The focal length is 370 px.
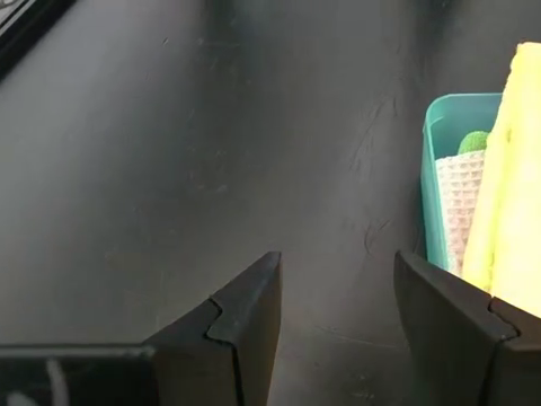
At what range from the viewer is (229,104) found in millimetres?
340

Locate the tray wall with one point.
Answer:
(431, 190)

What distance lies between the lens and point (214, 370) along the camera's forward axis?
0.165ft

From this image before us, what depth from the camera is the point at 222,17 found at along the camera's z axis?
1.284 feet

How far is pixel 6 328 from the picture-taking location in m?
0.289

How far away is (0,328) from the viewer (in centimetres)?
29.0

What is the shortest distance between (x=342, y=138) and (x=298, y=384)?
0.190 m

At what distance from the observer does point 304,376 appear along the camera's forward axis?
23.3cm

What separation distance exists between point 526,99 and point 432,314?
186 millimetres

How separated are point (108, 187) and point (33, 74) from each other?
0.181 m

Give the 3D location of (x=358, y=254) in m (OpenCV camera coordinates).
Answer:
(0.064, 0.037, 0.259)

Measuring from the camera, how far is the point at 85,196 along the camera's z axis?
1.072 ft

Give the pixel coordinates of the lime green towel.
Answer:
(473, 142)

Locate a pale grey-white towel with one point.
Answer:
[460, 209]

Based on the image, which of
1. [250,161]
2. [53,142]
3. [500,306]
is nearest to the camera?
[500,306]

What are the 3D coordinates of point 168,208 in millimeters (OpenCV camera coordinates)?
(-82, 4, 306)

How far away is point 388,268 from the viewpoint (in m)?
0.251

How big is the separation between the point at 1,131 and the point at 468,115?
416 millimetres

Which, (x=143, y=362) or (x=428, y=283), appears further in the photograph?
(x=428, y=283)

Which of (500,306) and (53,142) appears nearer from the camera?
(500,306)
